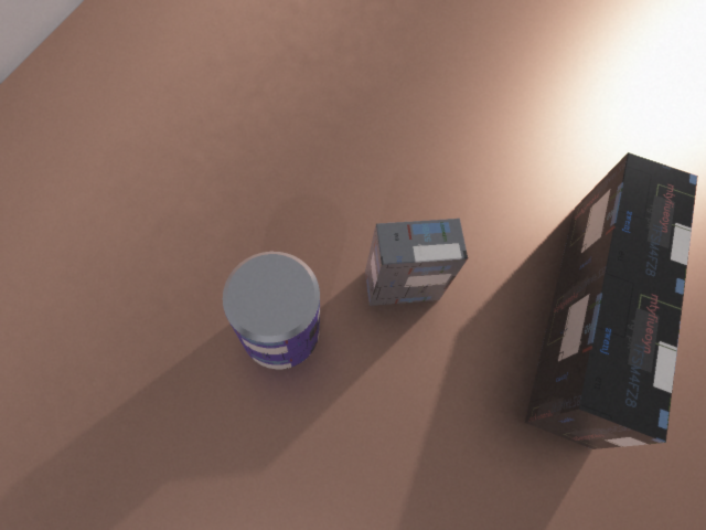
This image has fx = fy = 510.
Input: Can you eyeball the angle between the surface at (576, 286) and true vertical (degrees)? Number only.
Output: 0
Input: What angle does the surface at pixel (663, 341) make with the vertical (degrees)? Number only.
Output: 90
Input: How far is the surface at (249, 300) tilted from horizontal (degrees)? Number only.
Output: 0
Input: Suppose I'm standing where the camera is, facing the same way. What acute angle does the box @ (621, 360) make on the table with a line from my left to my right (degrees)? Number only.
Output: 69
